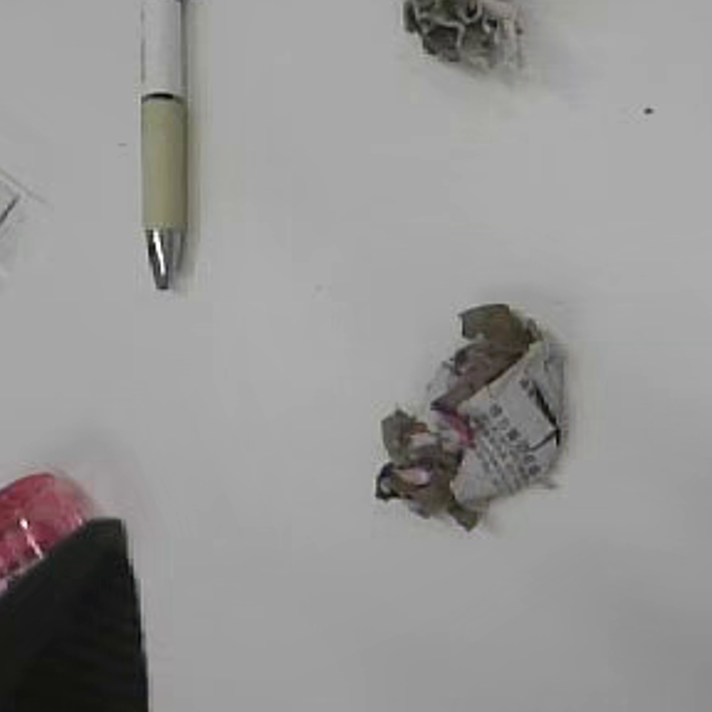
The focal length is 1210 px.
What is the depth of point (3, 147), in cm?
36.2
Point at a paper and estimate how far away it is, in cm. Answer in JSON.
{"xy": [485, 438], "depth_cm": 29.4}
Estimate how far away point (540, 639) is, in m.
0.299
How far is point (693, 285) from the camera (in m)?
0.306
